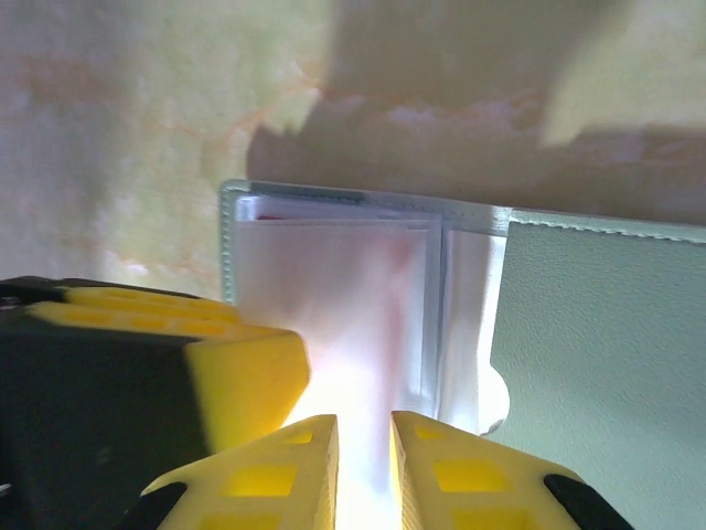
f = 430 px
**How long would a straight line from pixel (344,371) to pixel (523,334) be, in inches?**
About 2.1 in

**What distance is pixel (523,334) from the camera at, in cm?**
About 10.7 cm

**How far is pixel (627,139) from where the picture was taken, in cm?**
About 9.5 cm

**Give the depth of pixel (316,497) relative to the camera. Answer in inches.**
About 2.4 in

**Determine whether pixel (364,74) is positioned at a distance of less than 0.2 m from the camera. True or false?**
True

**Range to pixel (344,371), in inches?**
About 5.2 in

